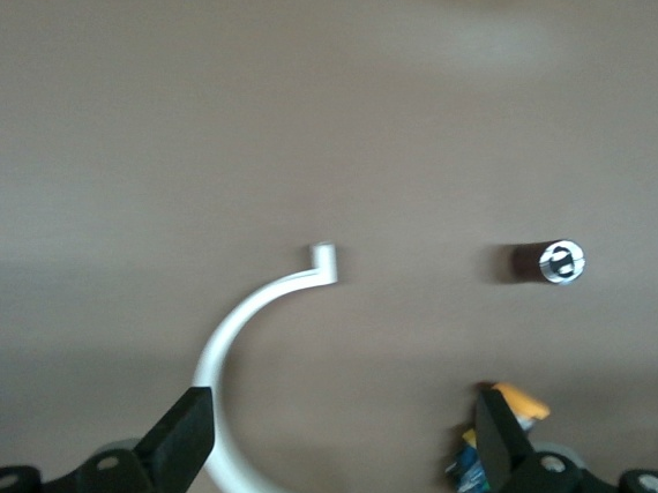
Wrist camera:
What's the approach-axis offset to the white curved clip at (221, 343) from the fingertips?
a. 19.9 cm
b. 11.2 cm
b

